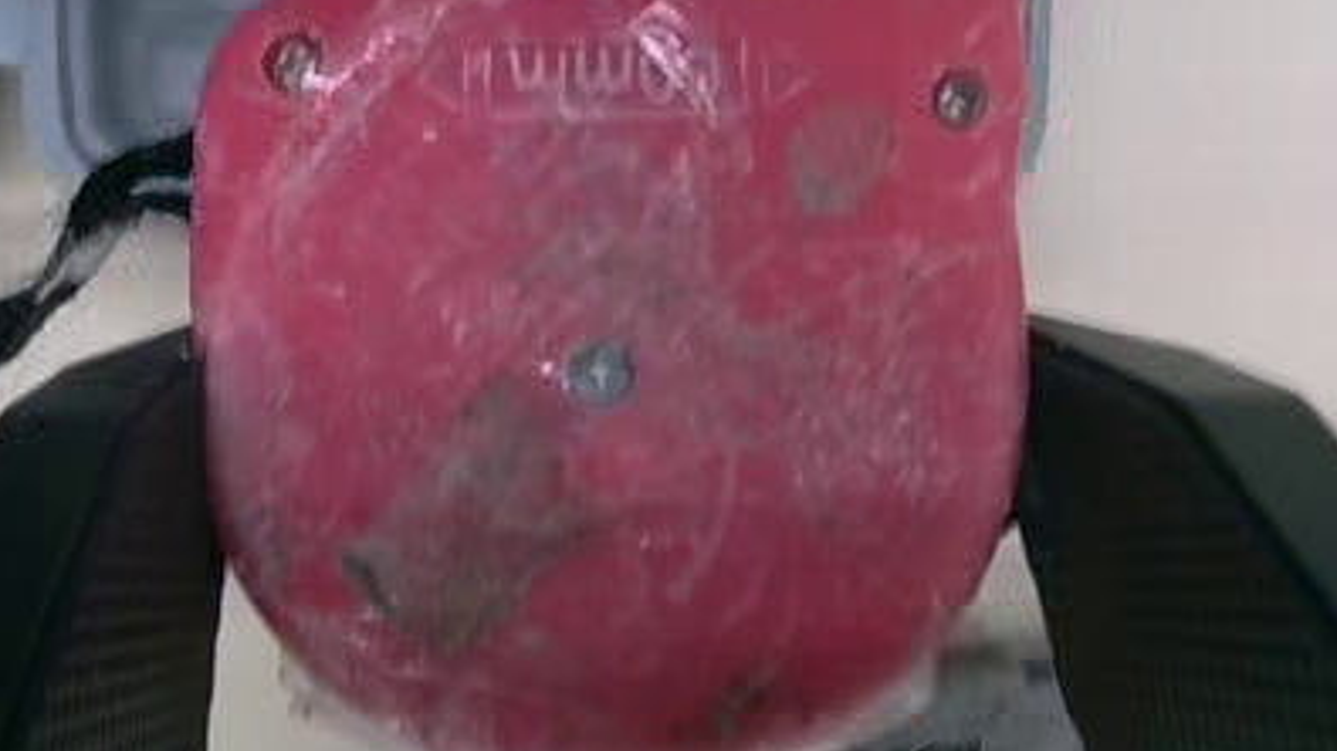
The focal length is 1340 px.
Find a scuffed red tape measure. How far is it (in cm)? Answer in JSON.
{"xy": [607, 292], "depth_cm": 8.9}
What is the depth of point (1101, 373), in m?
0.088
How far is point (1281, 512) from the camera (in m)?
0.068
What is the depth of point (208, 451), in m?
0.092
